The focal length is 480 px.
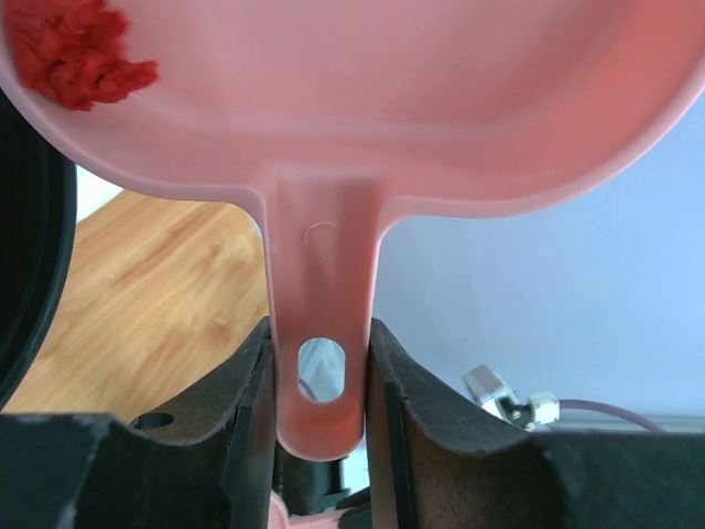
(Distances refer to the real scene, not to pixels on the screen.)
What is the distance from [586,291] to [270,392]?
660 millimetres

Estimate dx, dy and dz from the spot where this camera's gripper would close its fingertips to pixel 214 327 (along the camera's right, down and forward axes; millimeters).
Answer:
(-173, 65, 468)

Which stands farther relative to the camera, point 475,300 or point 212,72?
point 475,300

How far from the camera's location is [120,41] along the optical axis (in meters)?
0.106

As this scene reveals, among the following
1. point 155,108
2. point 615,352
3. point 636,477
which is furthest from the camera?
point 615,352

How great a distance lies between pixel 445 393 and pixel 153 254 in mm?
512

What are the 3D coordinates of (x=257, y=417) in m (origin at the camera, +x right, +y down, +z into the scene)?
(-0.018, 0.028, 0.088)

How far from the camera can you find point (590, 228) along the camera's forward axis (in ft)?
2.044

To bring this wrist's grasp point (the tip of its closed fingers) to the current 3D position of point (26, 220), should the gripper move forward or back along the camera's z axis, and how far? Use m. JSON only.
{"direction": "forward", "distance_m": 0.019}

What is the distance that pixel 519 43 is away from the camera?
0.109 m

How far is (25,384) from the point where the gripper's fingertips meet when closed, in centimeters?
37.9

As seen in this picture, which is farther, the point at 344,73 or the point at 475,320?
the point at 475,320

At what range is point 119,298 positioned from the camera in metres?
0.490

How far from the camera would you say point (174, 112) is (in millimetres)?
116

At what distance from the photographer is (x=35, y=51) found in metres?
0.094

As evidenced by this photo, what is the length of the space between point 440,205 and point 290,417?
2.74 inches

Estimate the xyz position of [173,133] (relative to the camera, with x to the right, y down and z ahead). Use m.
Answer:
(-0.044, -0.032, 0.114)

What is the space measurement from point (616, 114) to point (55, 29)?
0.116 meters

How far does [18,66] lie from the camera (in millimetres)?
93

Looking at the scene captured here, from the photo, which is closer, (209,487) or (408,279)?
(209,487)

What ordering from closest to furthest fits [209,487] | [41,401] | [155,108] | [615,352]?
1. [209,487]
2. [155,108]
3. [41,401]
4. [615,352]

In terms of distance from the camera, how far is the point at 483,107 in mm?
115

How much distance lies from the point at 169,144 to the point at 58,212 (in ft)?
0.278

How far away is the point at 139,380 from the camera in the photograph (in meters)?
0.502

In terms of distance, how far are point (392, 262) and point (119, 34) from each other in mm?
665

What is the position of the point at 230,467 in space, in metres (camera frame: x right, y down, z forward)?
(-0.017, 0.028, 0.065)

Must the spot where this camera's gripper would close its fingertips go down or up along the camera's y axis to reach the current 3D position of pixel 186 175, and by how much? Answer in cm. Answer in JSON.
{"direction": "up", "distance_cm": 3.9}
